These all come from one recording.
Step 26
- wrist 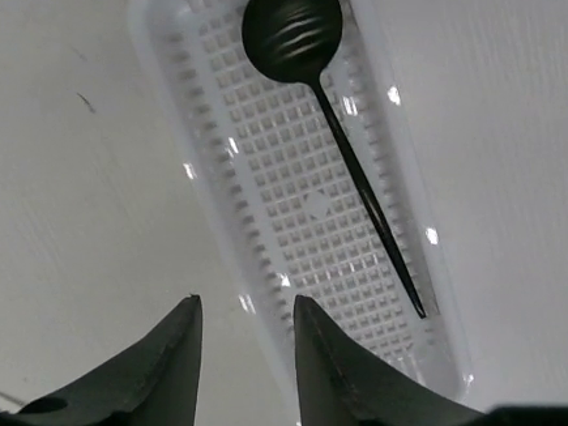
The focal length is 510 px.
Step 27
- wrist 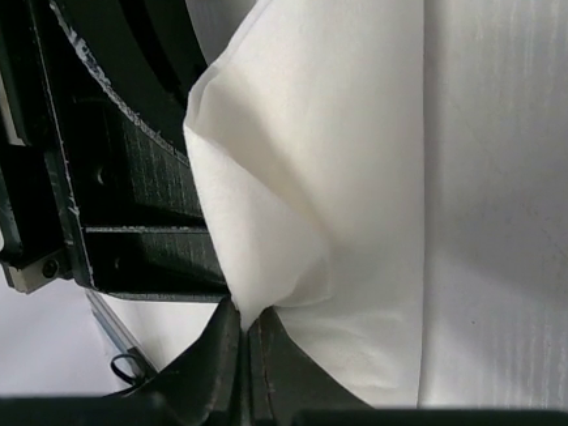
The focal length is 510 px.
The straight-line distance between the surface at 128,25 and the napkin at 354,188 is 3.5 in.
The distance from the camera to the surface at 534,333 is 5.2 in.
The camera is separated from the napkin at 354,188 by 5.4 in.
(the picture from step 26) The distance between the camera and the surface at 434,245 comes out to 11.7 in.
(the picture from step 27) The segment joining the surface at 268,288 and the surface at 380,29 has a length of 2.6 in.
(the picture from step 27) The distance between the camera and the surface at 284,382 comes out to 3.3 in.
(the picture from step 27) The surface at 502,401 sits 5.8 in from the camera.
